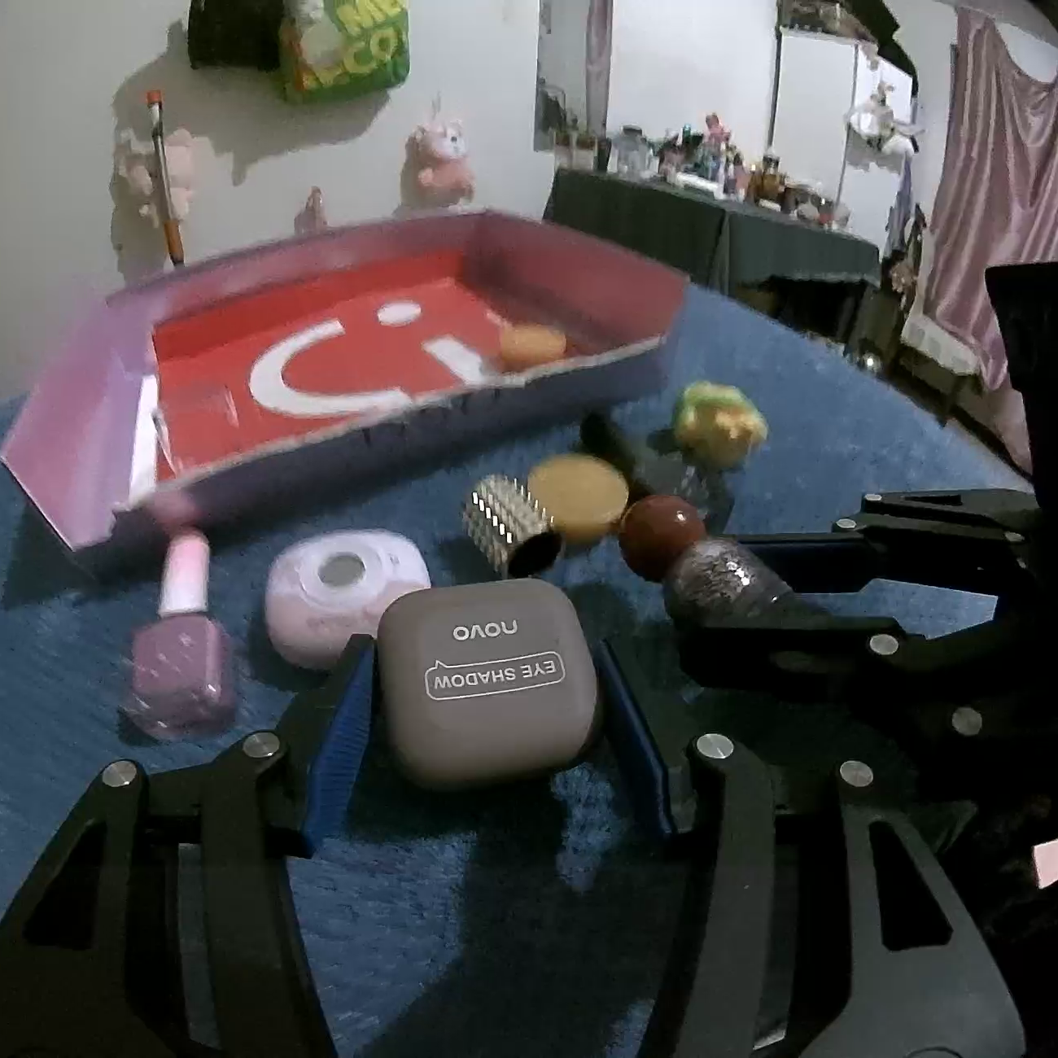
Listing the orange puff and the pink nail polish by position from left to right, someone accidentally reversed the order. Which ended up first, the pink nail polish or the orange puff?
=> the orange puff
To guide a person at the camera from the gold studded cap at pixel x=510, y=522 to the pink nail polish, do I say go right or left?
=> left
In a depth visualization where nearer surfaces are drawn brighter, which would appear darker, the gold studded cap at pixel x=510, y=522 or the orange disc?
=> the orange disc
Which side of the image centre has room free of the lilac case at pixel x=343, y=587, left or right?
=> right
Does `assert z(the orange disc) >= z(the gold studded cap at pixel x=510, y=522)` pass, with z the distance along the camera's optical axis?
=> yes
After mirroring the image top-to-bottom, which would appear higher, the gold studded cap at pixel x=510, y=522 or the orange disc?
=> the gold studded cap
